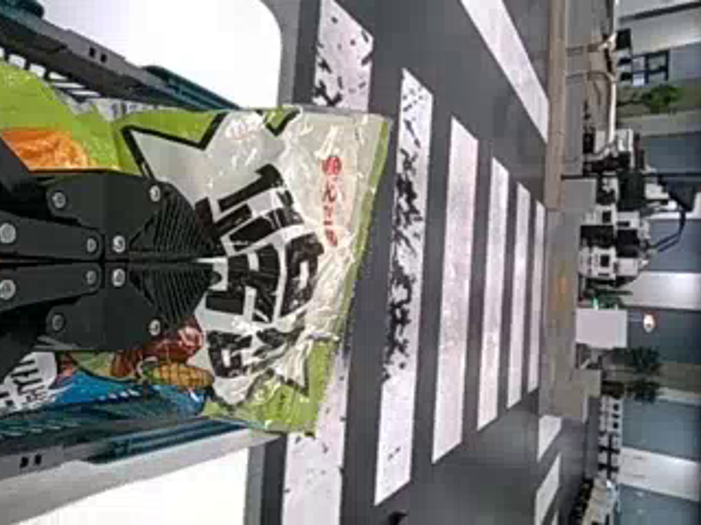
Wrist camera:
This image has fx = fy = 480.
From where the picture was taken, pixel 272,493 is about 1.7 m away.
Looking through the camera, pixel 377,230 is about 2.3 m away.
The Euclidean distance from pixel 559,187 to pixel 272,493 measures 5.4 m.
